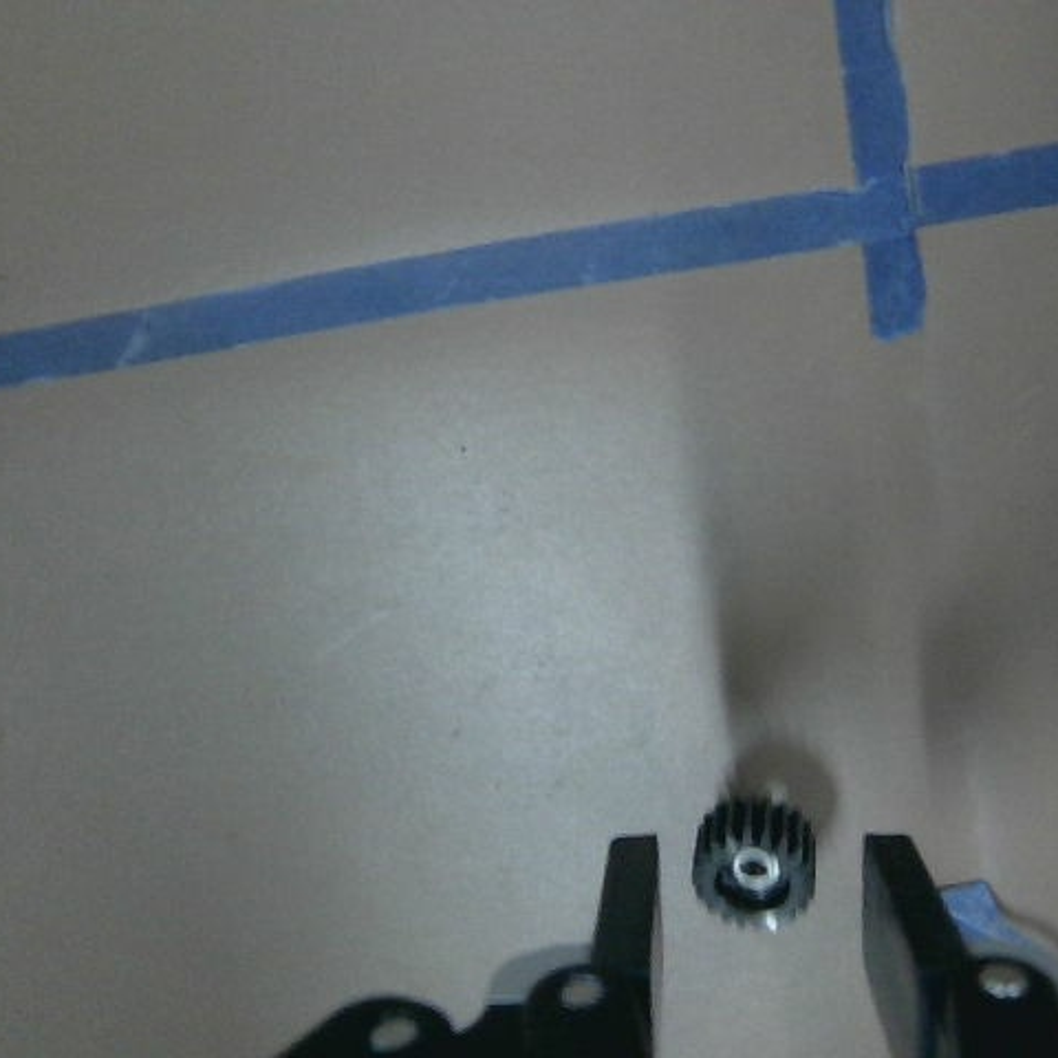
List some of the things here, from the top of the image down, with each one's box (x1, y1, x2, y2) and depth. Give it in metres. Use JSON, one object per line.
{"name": "blue tape", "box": [835, 0, 926, 339], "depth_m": 0.171}
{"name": "black gear", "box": [692, 800, 816, 930], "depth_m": 0.184}

